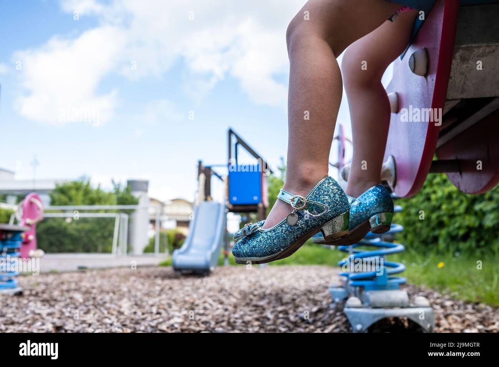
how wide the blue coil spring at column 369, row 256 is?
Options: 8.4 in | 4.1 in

8.4 in

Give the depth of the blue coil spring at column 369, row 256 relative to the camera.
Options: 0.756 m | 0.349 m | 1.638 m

1.638 m

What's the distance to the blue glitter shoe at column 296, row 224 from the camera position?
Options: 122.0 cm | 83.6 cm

83.6 cm

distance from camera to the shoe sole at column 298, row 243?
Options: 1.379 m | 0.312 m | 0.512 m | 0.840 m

0.840 m

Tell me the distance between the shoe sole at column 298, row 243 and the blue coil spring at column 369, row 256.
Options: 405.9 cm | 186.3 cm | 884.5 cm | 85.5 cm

85.5 cm

